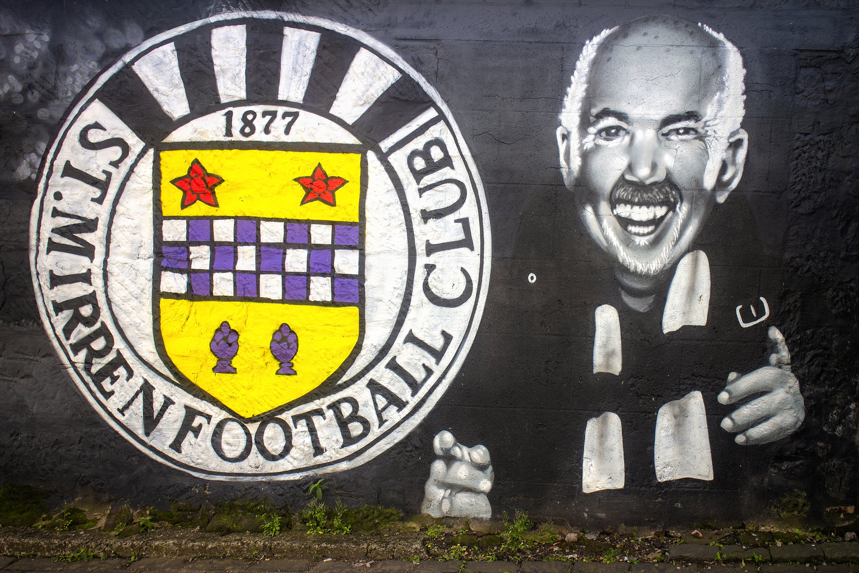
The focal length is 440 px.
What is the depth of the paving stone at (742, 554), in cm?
269.7
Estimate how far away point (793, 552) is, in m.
2.711
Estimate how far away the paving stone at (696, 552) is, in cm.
271.1
